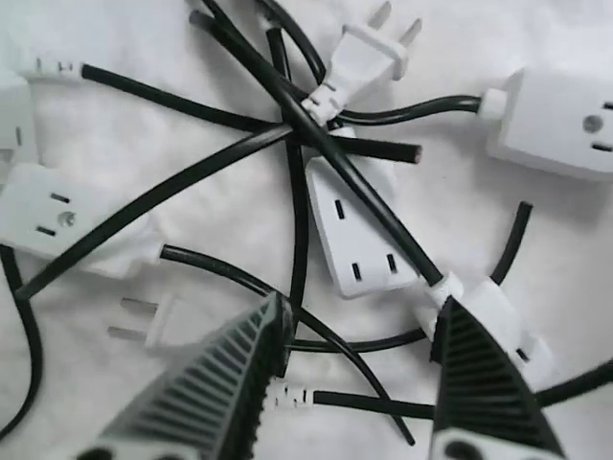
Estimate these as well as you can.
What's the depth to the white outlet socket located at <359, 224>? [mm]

141 mm

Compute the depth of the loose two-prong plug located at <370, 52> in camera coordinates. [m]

0.134 m

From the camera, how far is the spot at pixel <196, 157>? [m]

0.150 m

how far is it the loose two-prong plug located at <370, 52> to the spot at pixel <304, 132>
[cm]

3.2 cm

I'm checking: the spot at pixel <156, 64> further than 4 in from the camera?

yep

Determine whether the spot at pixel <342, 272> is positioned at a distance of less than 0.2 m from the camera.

yep

